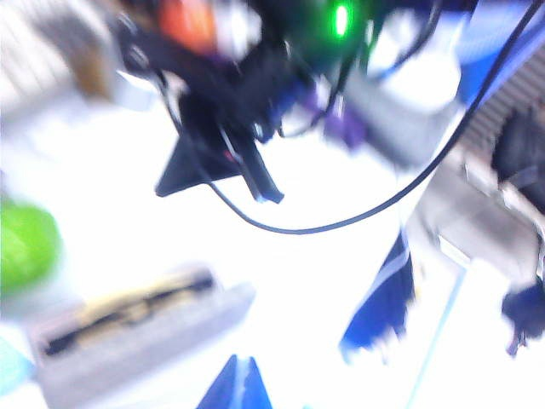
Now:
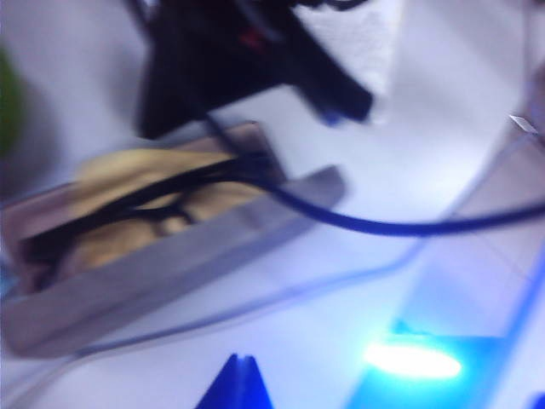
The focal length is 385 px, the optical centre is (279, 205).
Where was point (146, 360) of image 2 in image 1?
out of view
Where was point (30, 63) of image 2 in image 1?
[60, 228]
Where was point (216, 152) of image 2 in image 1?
[178, 277]
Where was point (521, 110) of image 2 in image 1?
[396, 241]
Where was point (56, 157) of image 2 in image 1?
[72, 286]
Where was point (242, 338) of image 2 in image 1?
out of view
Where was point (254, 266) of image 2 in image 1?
[203, 357]
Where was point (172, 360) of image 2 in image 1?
out of view
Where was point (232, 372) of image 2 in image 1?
on the gripper
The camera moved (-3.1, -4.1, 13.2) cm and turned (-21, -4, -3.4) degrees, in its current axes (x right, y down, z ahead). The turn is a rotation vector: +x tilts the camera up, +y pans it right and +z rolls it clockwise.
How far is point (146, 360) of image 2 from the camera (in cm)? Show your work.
Same point in image 1: out of view, so can't triangulate
Depth ≈ 21.8 cm
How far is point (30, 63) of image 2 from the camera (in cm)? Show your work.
Same point in image 1: (60, 228)
Lens distortion: small
Corrected for the turn = (60, 228) rotated by (21, 4, 3.4) degrees = (87, 72)
Disparity in x = 87 − 30 = 57 px
Pixels from centre = 87 − 279 = -192 px
Depth = (focal length × move right − pixels from centre × move ahead) / disparity = (385 × (-3.1) − (-192) × 13.2) / 57 = (-1193.5 − (-2534.4)) / 57 = 1340.9 / 57 = 23.5 cm
